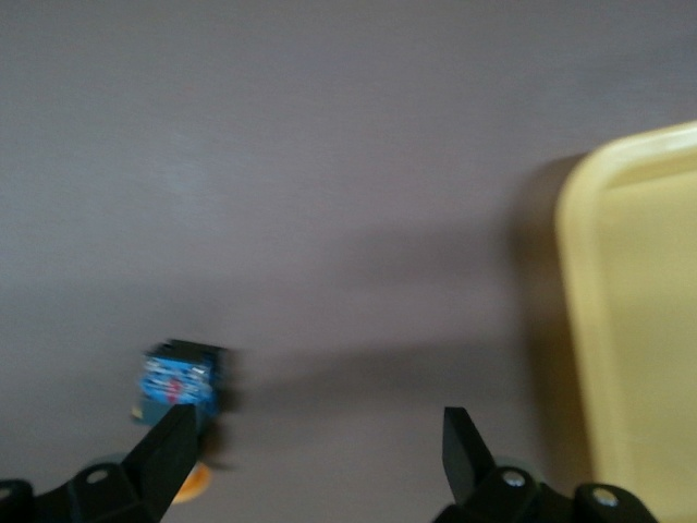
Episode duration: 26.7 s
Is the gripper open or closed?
The gripper is open, with its two fingers well apart.
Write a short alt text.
Robot gripper above a grey surface, near a yellow tray
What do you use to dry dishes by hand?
A dish towel
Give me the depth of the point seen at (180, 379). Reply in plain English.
The depth of the point seen at (180, 379) is 8.8 inches.
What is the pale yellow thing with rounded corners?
A plastic tray or bin
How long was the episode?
The episode lasted 26.7 seconds.
